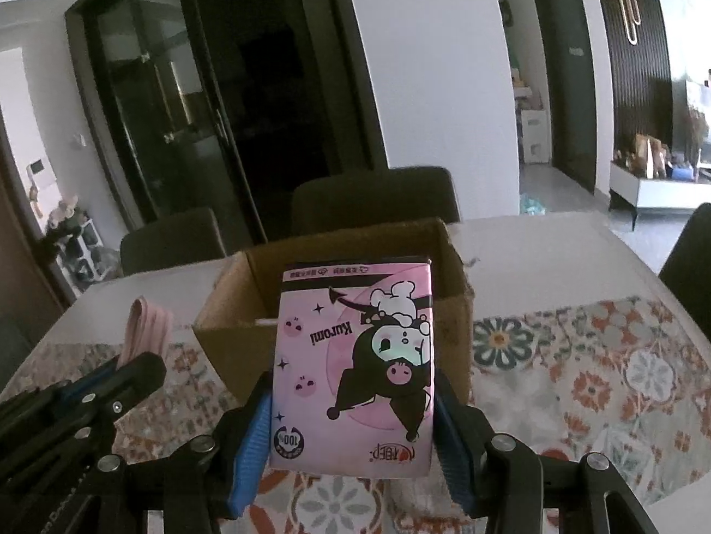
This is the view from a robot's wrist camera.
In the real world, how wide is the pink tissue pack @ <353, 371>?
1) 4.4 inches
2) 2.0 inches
2) 2.0 inches
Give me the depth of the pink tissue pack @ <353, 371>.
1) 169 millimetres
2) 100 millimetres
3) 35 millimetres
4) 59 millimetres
2) 100 millimetres
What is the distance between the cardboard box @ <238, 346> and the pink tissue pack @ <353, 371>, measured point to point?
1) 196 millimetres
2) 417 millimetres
1) 196 millimetres
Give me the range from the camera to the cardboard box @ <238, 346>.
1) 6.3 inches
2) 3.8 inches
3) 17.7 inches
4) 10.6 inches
4) 10.6 inches
